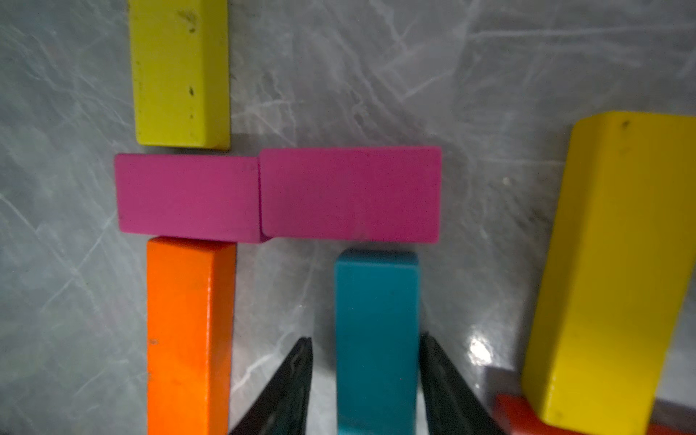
The left/right displacement of the lime block located at 180,71 relative to the tool tip is 0.061 metres left.
The left/right displacement of the yellow block located at 609,270 relative to the tool tip is 0.072 metres right.
The left/right displacement of the orange block located at 191,336 relative to the tool tip is 0.066 metres left.
The left/right displacement of the blue block located at 376,294 relative to the tool tip is 0.006 metres right.
The left/right displacement of the red block located at 515,417 relative to the tool tip is 0.054 metres right.
I can touch the magenta block located at 350,194 with my fingertips by moving 0.002 metres left, 0.057 metres up and 0.011 metres forward.
The vertical component of the orange block located at 191,336's offset from the gripper axis, in the wrist image, is 0.004 metres up.
In the pointing direction, the distance still to close between the jaws and the lime block located at 180,71 is 0.032 metres.
